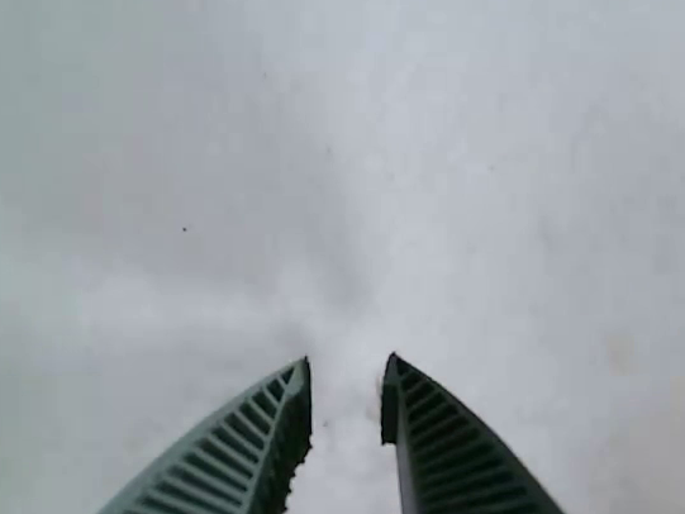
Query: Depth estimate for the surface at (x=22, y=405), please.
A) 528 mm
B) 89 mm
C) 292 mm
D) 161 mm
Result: D)
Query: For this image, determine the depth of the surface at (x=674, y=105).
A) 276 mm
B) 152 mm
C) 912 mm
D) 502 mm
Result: B)
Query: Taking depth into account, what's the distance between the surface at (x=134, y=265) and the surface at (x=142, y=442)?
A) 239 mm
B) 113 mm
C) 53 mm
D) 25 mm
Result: C)
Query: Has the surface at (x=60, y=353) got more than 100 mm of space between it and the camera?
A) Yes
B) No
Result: A)
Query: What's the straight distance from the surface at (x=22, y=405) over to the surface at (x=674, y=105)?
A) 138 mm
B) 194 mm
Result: B)
